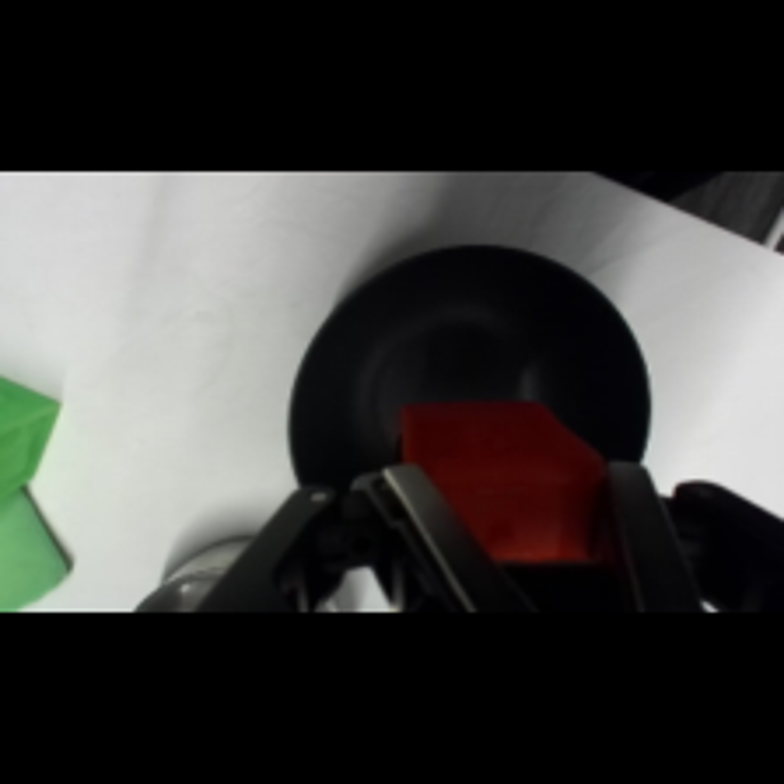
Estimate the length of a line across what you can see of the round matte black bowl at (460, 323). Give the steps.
Physical size ≈ 15.7 cm
Edge pixels: (298, 378), (636, 346)
Size in the image = √((636 − 298)² + (378 − 346)²) = 340 px
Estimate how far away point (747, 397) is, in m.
0.27
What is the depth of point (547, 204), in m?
0.24
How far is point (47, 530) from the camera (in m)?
0.27
